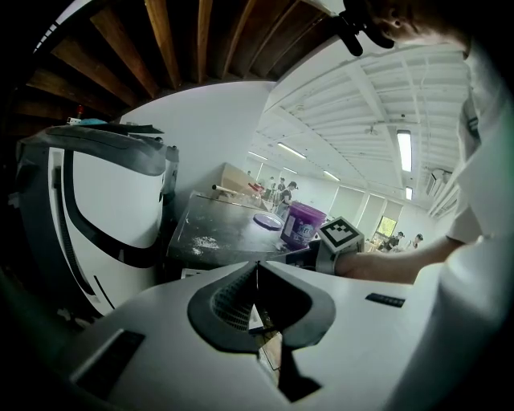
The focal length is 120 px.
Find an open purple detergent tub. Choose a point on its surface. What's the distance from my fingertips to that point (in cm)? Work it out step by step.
Where the fingertips would meet: at (263, 258), depth ≈ 11.0 cm
Open purple detergent tub: at (303, 223), depth ≈ 44.4 cm
Forward = object depth − fingertip depth = 44.4 − 11.0 = 33.4 cm
Right of the fingertips ≈ 17.6 cm
Down from the fingertips ≈ 2.8 cm
Total distance = √(forward² + right² + down²) = √(33.4² + 17.6² + 2.8²) = 37.9 cm
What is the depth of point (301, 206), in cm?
45.9
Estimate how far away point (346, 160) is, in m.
3.108
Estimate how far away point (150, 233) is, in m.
0.381
